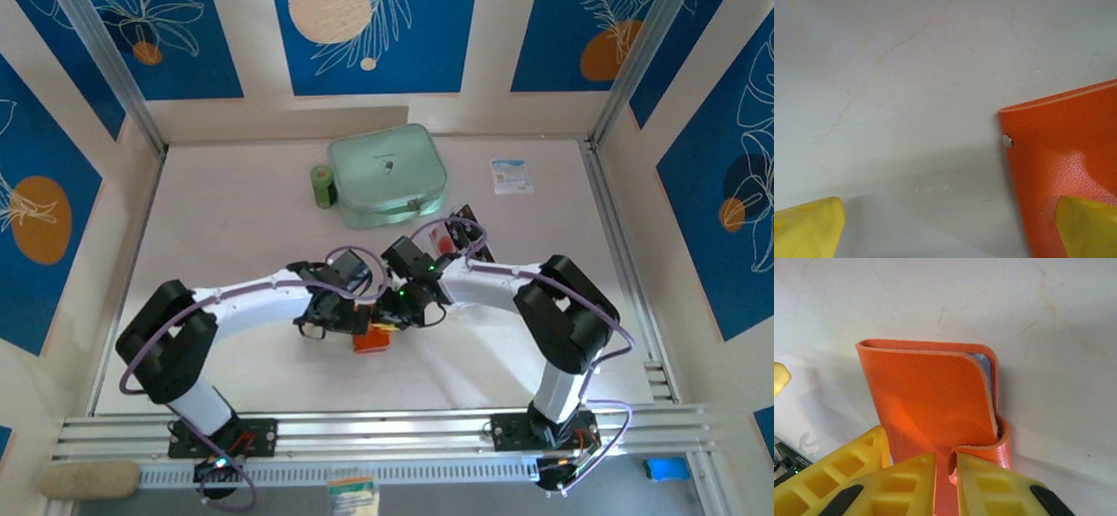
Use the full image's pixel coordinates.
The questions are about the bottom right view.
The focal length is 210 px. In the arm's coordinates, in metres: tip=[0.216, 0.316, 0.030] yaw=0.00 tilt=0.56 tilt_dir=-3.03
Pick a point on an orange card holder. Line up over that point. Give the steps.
Orange card holder: at (929, 397)
Spot straight below the gripper: (955, 452)
Gap right in the image ≈ -0.014 m
Gap up in the image ≈ 0.025 m
Image right, in the arm's axes = (cos(yaw), sin(yaw)) = (cos(0.00), sin(0.00)) = (1.000, 0.000)
Image up, in the arm's axes = (-sin(yaw), cos(yaw)) = (0.000, 1.000)
Move = gap right × image right + gap up × image up = -0.014 × (1.000, 0.000) + 0.025 × (0.000, 1.000) = (-0.014, 0.025) m
Goal = tip + move = (0.216, 0.316) + (-0.014, 0.025) = (0.202, 0.341) m
Length of the move = √((-0.014)² + 0.025²) = 0.029 m
Lined up to begin with (within 0.02 m)? 0.029 ≥ 0.02, so no
